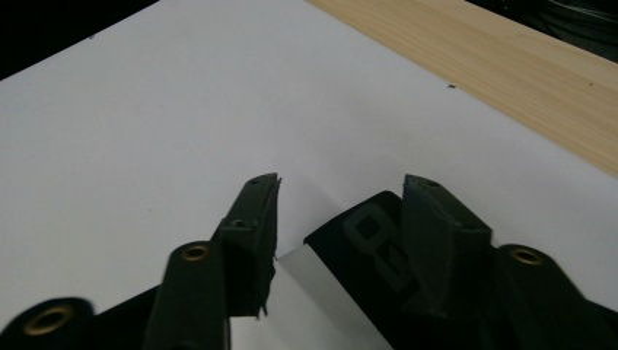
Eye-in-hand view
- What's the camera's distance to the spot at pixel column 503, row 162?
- 13.4 centimeters
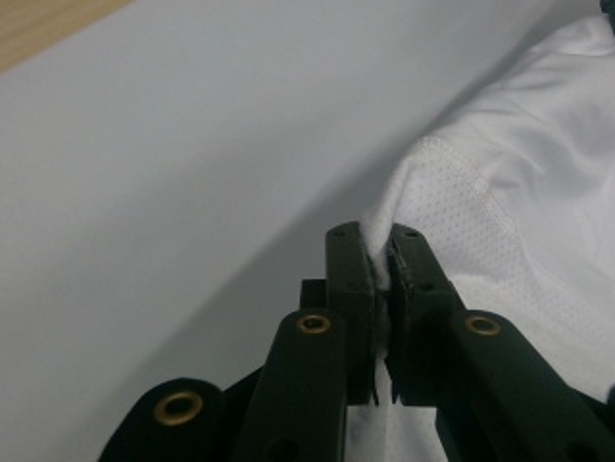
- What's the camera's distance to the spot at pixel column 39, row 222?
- 16.3 centimeters
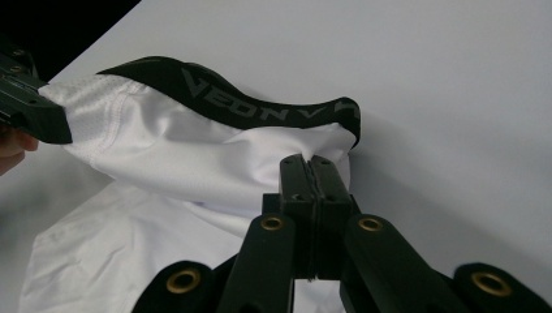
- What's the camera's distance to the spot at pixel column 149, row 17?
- 46.7 centimeters
